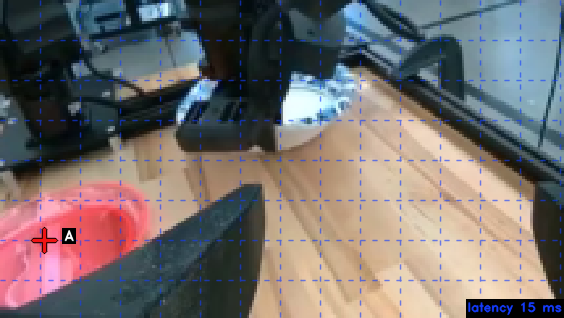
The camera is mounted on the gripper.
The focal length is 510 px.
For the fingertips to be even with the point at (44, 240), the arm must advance twenty-six centimetres.
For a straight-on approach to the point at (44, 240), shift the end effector twenty-seven centimetres left and nineteen centimetres down.
